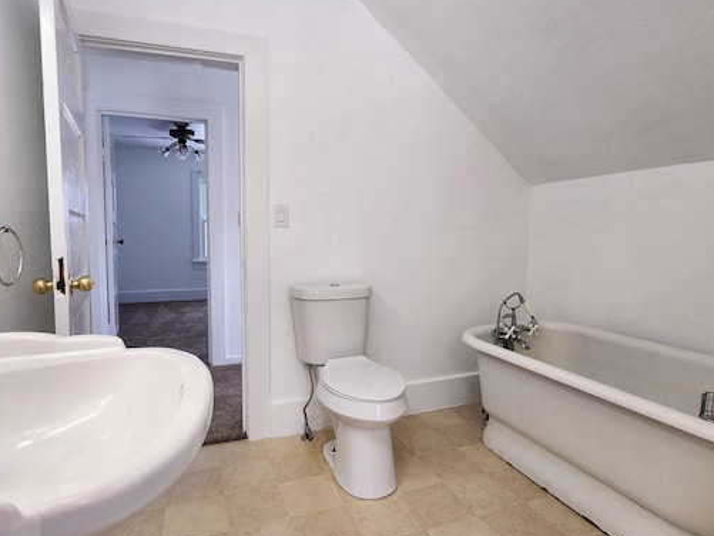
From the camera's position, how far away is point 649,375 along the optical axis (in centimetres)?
172

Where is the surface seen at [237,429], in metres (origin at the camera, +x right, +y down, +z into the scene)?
(-0.62, 0.83, 1.97)

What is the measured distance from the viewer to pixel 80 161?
5.14 ft

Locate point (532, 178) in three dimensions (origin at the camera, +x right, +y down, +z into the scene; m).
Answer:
(1.03, -0.53, 2.36)

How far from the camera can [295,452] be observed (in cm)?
180

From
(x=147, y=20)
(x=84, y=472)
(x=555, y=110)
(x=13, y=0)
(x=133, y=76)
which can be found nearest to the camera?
(x=84, y=472)

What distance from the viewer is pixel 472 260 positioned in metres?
2.31

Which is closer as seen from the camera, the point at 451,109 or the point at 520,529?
the point at 520,529

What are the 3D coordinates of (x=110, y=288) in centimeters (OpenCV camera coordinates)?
(-191, 16, 284)

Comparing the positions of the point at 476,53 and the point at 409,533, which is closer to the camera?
the point at 409,533

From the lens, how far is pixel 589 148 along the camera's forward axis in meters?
1.93

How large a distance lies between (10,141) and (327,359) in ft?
4.65

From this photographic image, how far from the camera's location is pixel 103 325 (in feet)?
9.11

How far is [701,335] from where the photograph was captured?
1.71 meters

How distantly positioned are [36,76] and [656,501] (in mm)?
2530

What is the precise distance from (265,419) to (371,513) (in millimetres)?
699

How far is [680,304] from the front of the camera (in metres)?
1.77

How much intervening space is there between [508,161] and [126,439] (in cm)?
230

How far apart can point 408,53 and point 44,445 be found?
2.14 metres

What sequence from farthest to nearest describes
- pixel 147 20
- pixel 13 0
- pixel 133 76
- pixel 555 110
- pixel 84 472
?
pixel 133 76 → pixel 555 110 → pixel 147 20 → pixel 13 0 → pixel 84 472

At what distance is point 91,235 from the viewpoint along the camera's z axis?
8.54 ft

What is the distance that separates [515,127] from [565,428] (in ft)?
4.74
